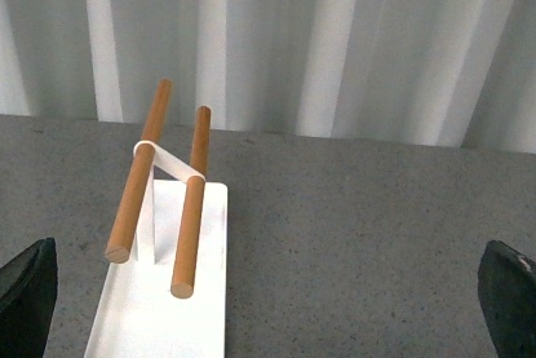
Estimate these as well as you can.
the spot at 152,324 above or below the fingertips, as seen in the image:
below
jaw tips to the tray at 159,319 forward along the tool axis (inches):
8.9
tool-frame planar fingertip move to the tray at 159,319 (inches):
left 2.2 and down 10.6
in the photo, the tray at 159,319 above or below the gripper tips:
below
